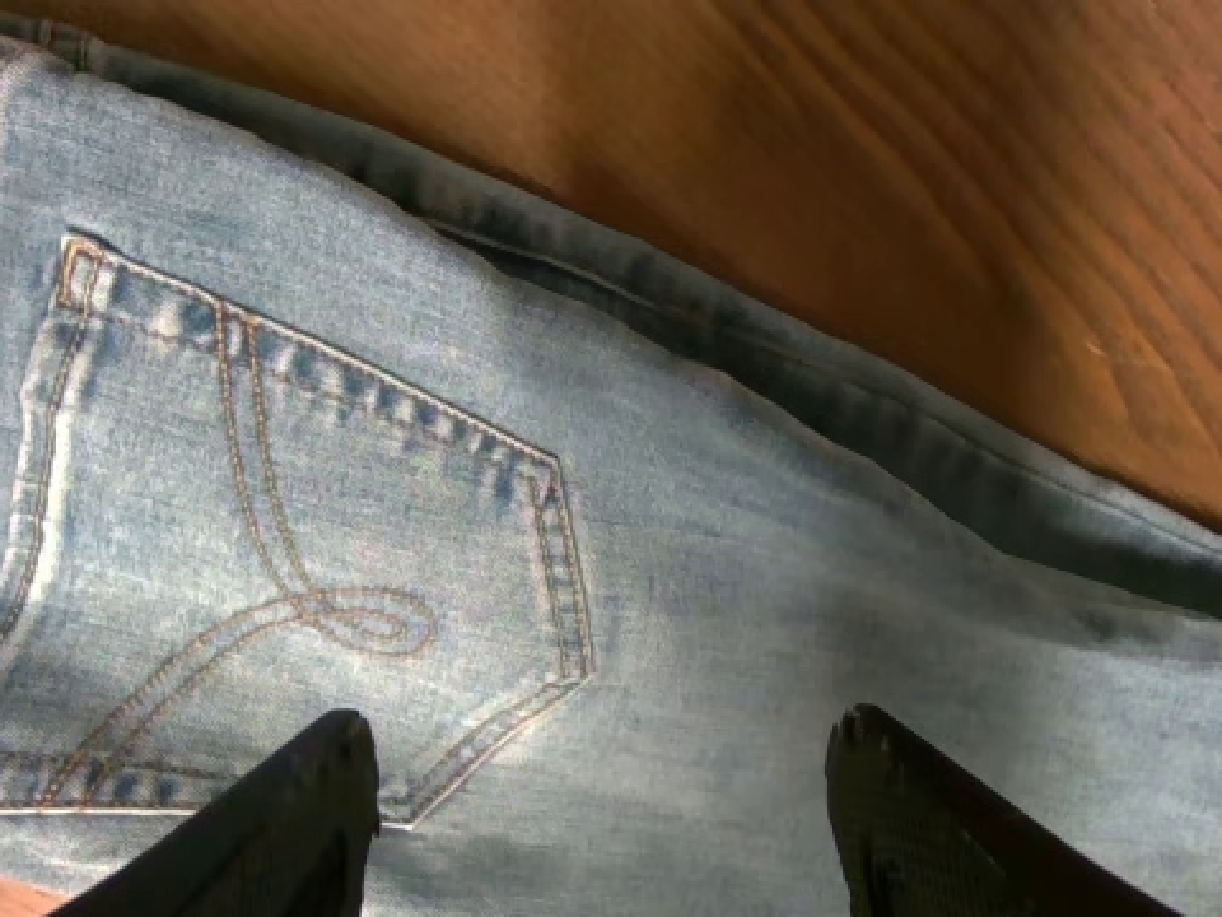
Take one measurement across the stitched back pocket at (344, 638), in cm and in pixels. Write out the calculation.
True span ~ 14.1 cm
Edge pixels: (8, 533), (552, 704)
Span in pixels = sqrt((552 - 8)**2 + (704 - 533)**2) = 570 px
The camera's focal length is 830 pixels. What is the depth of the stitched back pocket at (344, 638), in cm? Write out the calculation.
Distance = focal length * true span / span in pixels = 830 * 14.1 / 570 = 20.5 cm
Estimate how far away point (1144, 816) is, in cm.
27.5
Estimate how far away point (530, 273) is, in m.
0.213
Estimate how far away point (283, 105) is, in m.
0.201
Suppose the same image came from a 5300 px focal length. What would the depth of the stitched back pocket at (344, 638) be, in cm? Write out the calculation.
Distance = focal length * true span / span in pixels = 5300 * 14.1 / 570 = 131.1 cm
